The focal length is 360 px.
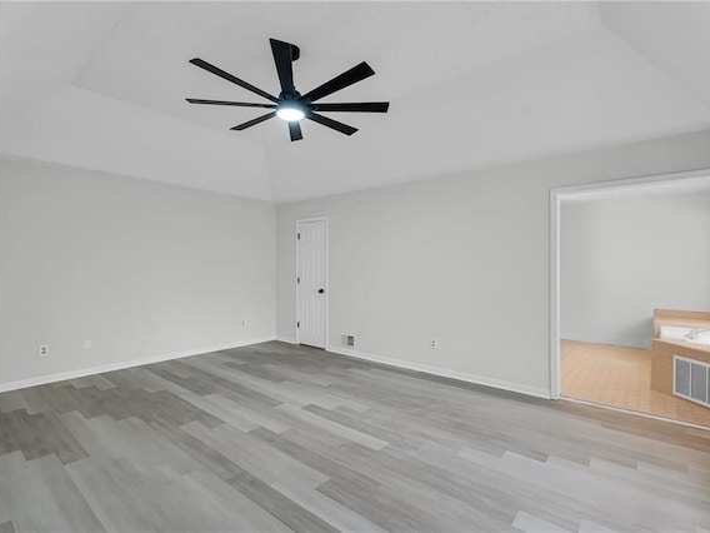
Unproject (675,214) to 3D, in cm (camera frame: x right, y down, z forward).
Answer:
(555, -90, 627)

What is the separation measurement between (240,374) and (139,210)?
9.14 ft

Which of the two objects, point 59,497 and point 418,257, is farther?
point 418,257

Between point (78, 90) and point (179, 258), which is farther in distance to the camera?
point (179, 258)

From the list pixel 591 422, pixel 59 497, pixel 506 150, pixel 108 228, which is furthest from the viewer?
pixel 108 228

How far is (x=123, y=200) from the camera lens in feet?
16.4

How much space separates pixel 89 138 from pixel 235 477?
4.19 meters

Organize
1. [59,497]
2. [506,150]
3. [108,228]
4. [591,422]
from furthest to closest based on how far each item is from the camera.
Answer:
[108,228] → [506,150] → [591,422] → [59,497]

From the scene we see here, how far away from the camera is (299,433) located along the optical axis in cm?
307

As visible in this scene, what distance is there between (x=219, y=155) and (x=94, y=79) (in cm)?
191

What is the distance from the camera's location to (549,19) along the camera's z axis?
257 centimetres

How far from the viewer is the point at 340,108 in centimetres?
277

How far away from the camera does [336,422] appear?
330 cm

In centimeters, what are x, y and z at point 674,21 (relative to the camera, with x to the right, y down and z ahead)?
(195, -149, 221)

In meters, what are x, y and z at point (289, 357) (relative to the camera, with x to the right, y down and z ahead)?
(-1.04, 1.44, 5.67)

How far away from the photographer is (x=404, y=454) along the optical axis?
2.74 m

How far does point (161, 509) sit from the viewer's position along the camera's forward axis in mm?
2097

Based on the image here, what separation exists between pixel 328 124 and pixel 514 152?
86.4 inches

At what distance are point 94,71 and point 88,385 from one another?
3.44 metres

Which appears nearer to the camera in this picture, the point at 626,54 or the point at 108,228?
the point at 626,54

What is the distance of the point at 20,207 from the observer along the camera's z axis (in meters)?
4.18

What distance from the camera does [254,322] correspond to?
6664 mm

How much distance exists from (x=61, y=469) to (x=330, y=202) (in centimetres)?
469
